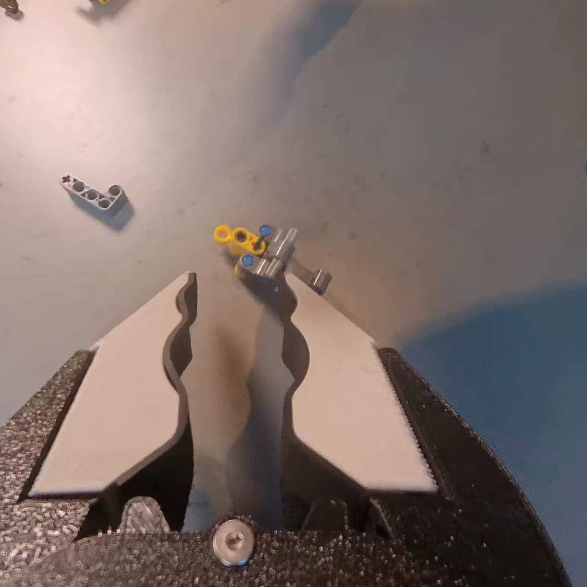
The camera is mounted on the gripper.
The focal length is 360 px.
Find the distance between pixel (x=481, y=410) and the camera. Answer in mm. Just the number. 161
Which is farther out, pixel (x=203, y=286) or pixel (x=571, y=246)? pixel (x=571, y=246)
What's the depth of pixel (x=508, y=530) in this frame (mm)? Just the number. 61
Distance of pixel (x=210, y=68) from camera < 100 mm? No.
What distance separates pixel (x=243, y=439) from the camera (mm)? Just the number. 146
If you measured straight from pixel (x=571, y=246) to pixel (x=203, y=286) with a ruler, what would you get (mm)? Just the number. 173
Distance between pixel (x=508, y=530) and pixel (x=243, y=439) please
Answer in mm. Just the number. 105
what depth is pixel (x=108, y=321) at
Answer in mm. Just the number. 155
